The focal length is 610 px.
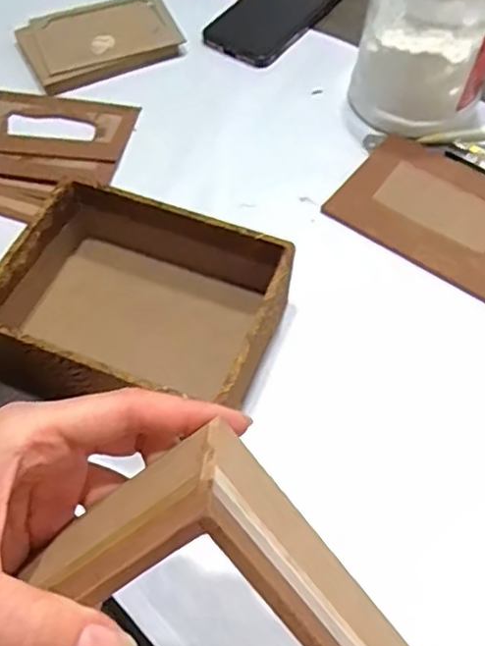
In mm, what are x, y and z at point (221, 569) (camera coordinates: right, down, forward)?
(-13, 152, 373)

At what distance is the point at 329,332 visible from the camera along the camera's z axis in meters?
0.472

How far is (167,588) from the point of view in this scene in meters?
0.365

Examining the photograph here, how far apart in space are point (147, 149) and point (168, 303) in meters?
0.166

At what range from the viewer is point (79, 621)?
0.174m

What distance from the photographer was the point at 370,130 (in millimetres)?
577

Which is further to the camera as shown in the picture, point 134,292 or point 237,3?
point 237,3

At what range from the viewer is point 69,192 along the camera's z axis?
44.7 centimetres

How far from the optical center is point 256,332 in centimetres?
38.8

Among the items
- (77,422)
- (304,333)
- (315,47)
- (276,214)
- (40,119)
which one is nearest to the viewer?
(77,422)

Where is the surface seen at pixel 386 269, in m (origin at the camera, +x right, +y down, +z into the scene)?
(0.114, -0.042, 0.494)

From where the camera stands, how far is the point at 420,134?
0.566 m

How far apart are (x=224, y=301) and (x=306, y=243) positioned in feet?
0.279

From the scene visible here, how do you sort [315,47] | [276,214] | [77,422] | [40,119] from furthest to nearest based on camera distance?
[315,47]
[40,119]
[276,214]
[77,422]

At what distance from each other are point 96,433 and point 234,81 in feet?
1.582

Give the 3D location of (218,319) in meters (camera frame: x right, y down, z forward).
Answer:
(-0.020, -0.002, 0.497)

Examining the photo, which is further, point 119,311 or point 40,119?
point 40,119

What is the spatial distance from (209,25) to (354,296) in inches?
14.12

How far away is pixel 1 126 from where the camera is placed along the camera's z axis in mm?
587

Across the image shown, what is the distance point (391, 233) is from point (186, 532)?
1.258ft

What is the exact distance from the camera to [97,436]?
0.230 m

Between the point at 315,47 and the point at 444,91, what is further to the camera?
the point at 315,47

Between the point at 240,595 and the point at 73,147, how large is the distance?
0.412 metres
